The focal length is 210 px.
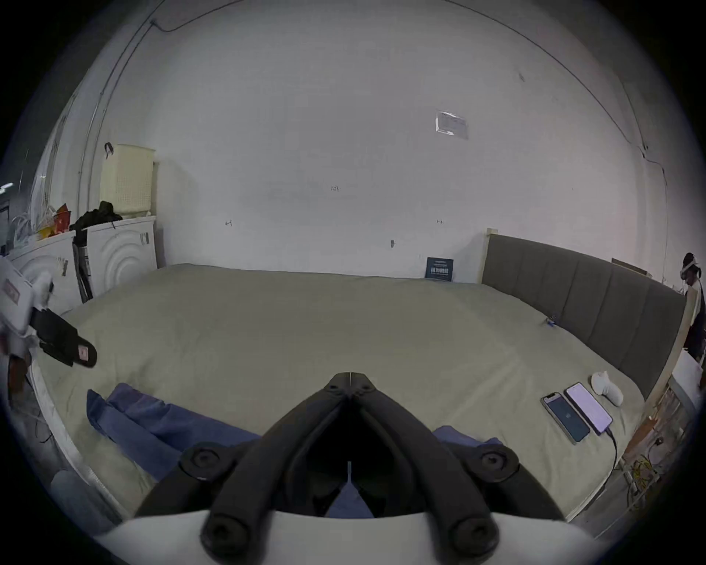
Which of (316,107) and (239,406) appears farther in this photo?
(316,107)

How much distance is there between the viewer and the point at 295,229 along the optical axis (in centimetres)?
110.9

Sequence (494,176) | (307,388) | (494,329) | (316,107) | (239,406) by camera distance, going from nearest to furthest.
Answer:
(239,406)
(307,388)
(494,329)
(316,107)
(494,176)

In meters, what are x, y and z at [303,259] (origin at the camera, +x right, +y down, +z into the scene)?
(-0.282, -0.131, 1.157)

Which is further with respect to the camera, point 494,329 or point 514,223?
point 514,223

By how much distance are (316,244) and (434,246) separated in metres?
0.68

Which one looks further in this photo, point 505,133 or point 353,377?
point 505,133

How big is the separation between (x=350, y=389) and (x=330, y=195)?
1.11 meters

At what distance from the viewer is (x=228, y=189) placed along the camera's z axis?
1027mm

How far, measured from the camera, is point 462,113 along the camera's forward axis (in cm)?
90.5

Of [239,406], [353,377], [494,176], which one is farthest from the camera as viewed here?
[494,176]

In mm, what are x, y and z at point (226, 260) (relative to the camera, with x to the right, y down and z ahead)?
(-785, -137, 1146)

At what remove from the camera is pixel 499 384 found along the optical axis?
0.34 metres

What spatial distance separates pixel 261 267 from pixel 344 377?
1.20 metres

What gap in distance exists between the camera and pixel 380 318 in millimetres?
627

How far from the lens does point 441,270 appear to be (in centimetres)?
118.8

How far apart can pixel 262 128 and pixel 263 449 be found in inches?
54.87

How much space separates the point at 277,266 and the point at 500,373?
1149 mm

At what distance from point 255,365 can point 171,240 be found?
138.3cm

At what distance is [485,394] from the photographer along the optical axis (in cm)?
31.8

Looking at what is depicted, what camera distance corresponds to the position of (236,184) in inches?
40.26

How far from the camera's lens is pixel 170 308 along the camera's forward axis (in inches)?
20.62

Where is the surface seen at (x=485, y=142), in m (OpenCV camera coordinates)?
(0.839, -0.890, 0.957)
